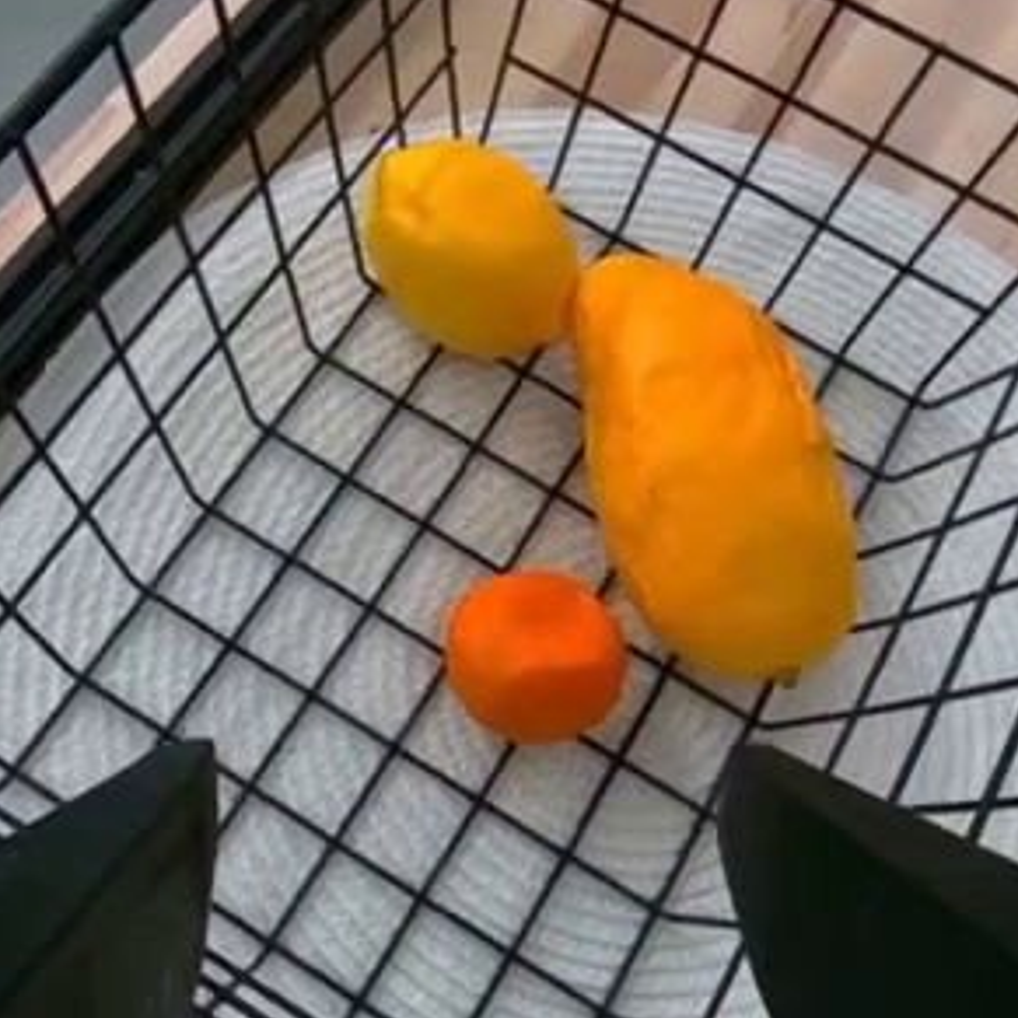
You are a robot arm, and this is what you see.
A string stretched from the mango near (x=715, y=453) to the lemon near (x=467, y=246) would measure 0.089 m.
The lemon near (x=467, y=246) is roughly 0.058 m across.
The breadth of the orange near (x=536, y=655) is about 0.043 m.
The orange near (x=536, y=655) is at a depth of 0.265 m.
